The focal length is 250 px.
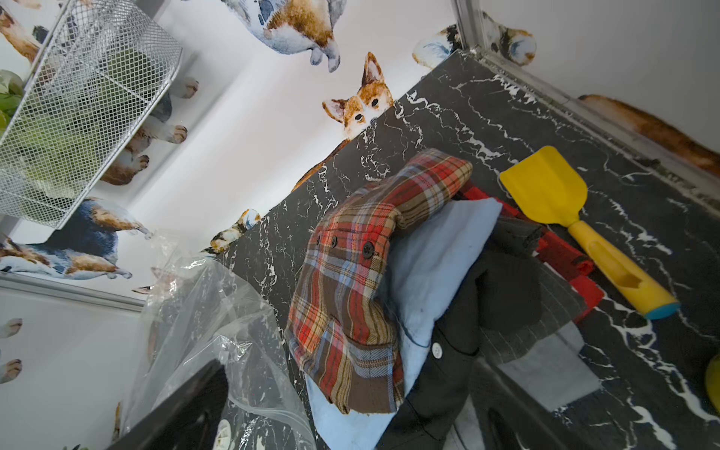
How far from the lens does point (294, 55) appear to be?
1.586ft

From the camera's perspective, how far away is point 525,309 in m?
0.211

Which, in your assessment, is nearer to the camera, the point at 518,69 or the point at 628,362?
the point at 628,362

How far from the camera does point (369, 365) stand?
200mm

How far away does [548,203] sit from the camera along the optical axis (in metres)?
0.306

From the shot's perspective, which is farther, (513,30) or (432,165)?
(513,30)

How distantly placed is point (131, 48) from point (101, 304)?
0.781 meters

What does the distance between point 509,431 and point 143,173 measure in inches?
28.94

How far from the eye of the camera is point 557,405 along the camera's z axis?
22.1 centimetres

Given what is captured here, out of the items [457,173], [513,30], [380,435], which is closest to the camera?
[380,435]

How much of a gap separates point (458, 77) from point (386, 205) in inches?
16.01

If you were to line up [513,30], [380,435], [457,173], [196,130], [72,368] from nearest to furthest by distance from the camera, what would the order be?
[380,435]
[457,173]
[513,30]
[196,130]
[72,368]

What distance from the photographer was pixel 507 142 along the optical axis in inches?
14.84

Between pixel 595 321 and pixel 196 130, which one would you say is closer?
pixel 595 321

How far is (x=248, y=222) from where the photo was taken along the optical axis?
74.8 cm

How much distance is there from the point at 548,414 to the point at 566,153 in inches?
14.62

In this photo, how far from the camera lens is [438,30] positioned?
50.8 cm

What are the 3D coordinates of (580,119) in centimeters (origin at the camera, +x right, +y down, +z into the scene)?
(33.8, -14.8, 36.7)

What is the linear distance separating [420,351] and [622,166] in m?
0.310

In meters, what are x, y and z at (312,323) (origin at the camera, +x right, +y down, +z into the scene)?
(-0.044, 0.106, 0.301)

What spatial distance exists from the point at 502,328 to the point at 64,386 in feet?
3.324

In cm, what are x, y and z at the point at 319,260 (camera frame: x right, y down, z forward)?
(-3.6, 3.6, 30.7)

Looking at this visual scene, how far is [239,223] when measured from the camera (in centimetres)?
74.4
